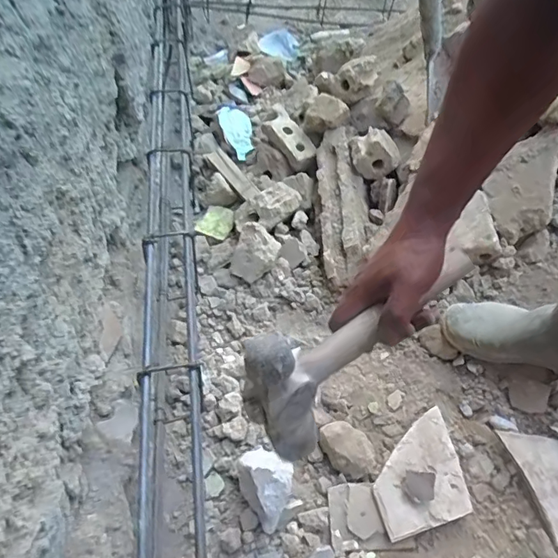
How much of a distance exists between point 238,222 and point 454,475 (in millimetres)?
602

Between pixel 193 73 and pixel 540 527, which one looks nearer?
pixel 540 527

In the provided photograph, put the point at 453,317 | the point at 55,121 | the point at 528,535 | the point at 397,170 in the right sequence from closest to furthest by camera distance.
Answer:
the point at 55,121
the point at 528,535
the point at 453,317
the point at 397,170

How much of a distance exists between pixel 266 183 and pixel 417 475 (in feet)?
2.429

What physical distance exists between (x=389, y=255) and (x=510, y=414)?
46.3 cm

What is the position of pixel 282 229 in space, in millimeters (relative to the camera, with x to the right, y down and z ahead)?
(8, -104, 1042)

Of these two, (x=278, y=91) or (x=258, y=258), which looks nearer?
(x=258, y=258)

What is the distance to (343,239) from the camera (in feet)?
3.115

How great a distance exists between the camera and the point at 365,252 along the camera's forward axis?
0.920m

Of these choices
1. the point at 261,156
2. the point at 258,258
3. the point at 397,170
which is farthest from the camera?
the point at 261,156

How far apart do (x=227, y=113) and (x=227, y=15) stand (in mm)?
792

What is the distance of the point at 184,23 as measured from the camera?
1.712 m

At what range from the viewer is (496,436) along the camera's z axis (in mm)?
748

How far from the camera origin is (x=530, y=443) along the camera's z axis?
73.0 cm

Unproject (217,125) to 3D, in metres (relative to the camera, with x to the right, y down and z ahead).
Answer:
(-0.161, -0.400, 1.289)

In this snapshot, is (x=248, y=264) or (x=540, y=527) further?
(x=248, y=264)

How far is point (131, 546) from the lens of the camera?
50.0cm

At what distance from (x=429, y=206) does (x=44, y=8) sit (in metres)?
0.377

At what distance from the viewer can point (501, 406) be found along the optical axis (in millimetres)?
773

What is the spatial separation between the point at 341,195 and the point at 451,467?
0.572m

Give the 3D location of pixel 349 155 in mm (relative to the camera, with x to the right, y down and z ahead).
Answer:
(158, -275, 1091)

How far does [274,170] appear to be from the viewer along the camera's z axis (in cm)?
114.4

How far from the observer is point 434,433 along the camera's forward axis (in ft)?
2.449
